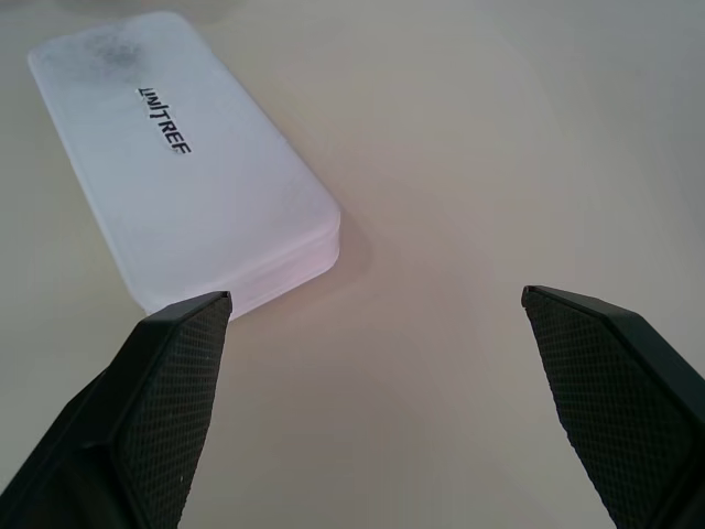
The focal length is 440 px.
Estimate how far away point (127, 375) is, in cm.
6.2
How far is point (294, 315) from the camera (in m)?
0.161
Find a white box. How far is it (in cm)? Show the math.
Location: (206, 204)
Edges: (90, 203), (269, 121)
Size in the image = √((269 - 90)² + (203 - 121)²) = 197 px
Actual size ≈ 7.1 cm
Depth = focal length × actual size / size in the image = 440 × 7.1 / 197 = 15.9 cm
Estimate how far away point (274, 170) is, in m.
0.156
